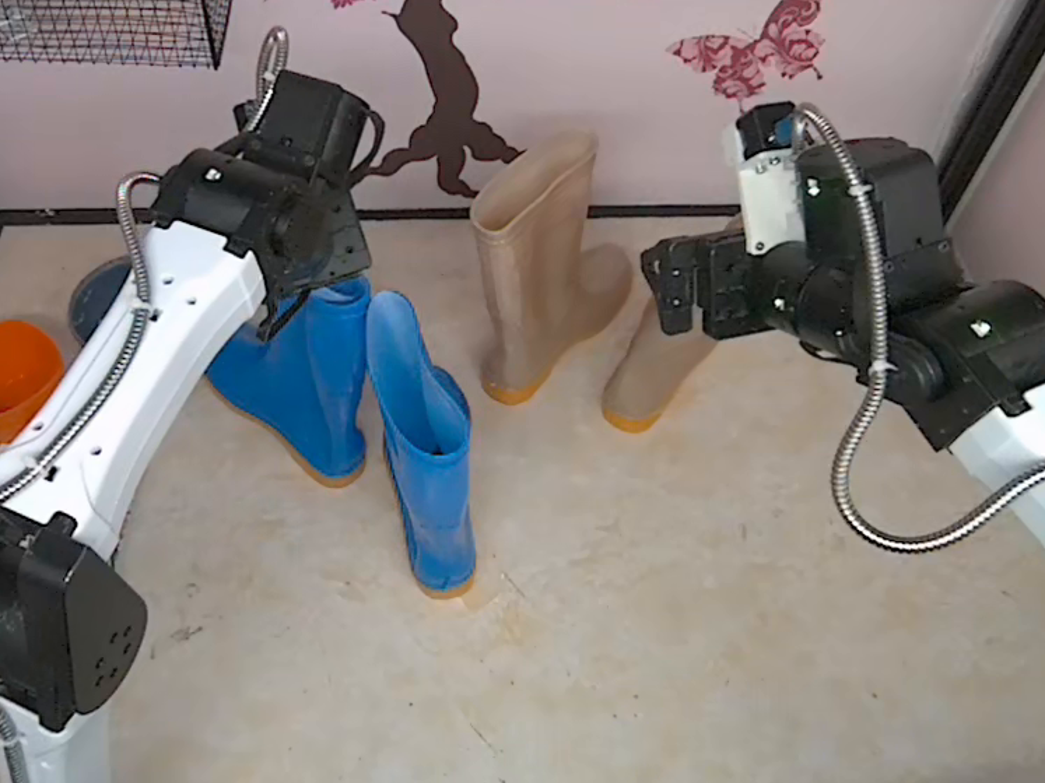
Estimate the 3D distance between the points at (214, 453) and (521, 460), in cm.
30.9
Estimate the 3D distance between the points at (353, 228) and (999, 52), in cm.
79.9
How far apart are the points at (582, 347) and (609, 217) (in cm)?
21.8
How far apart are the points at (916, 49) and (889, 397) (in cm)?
78.0
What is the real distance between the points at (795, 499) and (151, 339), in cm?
71.0
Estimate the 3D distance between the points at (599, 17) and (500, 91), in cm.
14.4
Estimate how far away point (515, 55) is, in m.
1.130
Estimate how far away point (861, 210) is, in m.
0.534
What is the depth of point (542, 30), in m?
1.099
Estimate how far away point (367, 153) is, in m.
0.687
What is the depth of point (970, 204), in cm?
123.0
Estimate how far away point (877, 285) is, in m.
0.516
